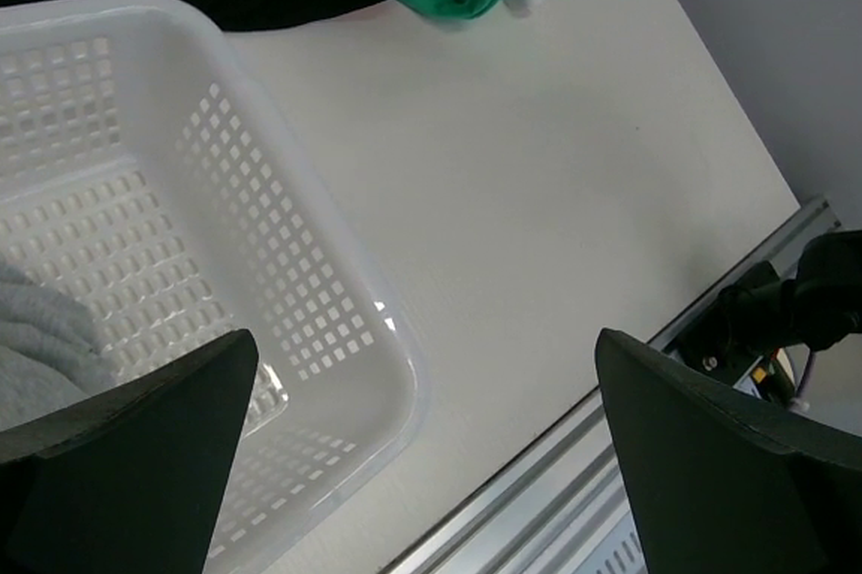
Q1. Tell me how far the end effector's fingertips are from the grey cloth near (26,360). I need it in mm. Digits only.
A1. 213

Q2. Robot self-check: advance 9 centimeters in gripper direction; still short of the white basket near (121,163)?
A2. yes

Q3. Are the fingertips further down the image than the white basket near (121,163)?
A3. yes

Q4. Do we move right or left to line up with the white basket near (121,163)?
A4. left

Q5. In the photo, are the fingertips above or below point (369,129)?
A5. below

